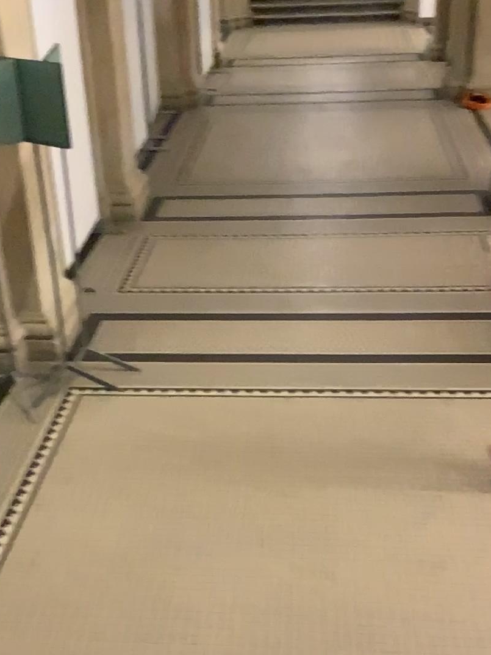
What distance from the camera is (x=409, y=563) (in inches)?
158

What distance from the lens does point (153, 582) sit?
156 inches

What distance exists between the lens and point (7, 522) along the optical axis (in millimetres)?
4348

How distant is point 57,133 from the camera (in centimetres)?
490

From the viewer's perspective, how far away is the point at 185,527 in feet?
14.1

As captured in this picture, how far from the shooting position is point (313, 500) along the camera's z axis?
446cm

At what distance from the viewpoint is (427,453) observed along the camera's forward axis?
4754 mm

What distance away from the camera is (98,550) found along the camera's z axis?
4.17m

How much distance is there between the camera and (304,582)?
393 centimetres
